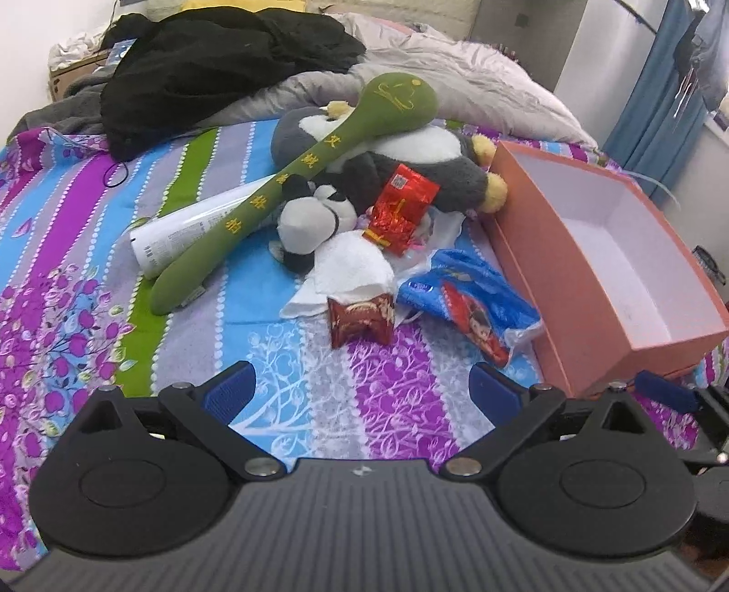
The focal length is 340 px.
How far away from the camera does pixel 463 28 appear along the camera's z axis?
4.997ft

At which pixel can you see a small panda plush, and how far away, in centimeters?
[310,218], 33.1 centimeters

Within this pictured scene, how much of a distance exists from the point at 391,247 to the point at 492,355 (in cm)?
16.6

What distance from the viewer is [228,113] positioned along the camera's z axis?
52.1 cm

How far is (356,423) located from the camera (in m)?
0.270

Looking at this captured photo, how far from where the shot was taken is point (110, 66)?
0.675m

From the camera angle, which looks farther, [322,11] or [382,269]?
[322,11]

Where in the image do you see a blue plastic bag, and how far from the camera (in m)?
(474, 300), 0.329 m

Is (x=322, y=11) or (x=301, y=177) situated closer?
(x=301, y=177)

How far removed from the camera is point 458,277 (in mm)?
331

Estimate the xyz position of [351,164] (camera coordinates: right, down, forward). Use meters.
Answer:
(-0.015, -0.149, 0.401)

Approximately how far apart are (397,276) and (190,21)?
2.108 feet

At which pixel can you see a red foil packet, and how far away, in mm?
(398,206), 393 mm

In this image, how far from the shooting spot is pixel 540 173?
18.13 inches

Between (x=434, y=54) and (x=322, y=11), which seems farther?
(x=322, y=11)

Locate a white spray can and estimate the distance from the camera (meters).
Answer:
(191, 227), 0.328 meters

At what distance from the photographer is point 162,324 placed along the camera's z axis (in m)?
0.299

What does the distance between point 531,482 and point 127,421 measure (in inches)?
3.60

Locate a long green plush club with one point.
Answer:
[261, 200]

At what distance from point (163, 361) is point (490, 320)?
0.313 metres

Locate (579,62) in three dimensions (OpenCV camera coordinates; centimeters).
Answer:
(124.7, -129.4, 135.3)

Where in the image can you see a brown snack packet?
(359,316)

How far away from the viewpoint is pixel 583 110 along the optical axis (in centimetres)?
164.4
